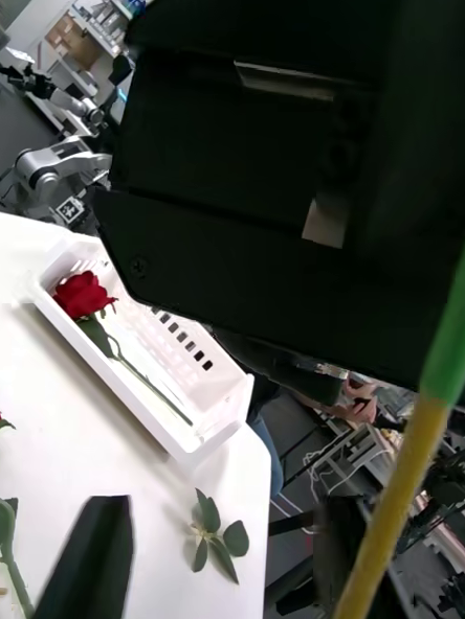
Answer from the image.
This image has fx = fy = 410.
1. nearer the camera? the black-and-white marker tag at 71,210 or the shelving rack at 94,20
the black-and-white marker tag
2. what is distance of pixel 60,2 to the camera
4.72 metres
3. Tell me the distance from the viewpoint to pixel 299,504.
3.06 metres
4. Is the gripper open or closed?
It is open
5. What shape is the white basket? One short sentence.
The basket is a long rectangle.
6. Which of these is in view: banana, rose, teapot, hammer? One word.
Rose
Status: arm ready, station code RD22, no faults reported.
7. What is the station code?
RD22
